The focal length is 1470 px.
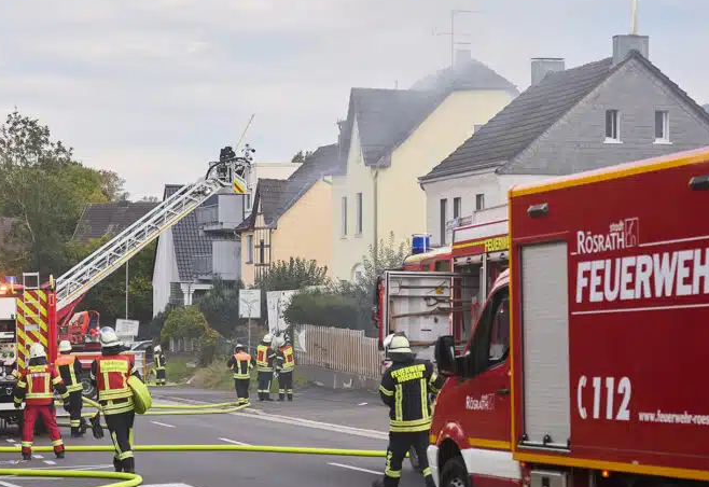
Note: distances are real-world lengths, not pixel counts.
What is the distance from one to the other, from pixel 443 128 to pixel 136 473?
3562 centimetres

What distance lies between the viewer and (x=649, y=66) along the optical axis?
42.8 metres

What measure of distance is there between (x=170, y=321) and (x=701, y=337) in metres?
53.4

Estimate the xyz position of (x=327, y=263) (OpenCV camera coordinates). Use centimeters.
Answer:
(-129, 94, 6901)

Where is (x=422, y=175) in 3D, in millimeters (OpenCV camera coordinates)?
(2435, -2435, 52203)

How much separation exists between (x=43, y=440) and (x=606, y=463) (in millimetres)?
16280

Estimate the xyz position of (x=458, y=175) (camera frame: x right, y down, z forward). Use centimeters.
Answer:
(318, -210, 4491)

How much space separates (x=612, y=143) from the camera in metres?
42.9

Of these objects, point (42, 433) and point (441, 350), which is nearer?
point (441, 350)

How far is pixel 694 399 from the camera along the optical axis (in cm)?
862

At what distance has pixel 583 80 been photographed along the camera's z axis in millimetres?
44042

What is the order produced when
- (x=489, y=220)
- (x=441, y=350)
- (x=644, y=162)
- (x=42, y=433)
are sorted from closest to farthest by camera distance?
1. (x=644, y=162)
2. (x=441, y=350)
3. (x=489, y=220)
4. (x=42, y=433)

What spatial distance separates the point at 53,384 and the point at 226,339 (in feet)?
123

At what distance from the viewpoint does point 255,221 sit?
231ft

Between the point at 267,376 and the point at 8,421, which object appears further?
the point at 267,376

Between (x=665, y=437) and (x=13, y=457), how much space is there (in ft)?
46.6

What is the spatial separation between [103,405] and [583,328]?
8.47 meters

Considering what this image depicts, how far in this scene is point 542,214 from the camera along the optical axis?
10.4 metres

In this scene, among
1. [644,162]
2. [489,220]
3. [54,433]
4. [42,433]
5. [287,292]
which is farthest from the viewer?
[287,292]

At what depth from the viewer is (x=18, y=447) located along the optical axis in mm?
21618

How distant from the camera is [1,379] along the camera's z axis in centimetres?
2514

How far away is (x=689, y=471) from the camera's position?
340 inches

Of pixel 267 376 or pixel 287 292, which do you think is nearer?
pixel 267 376
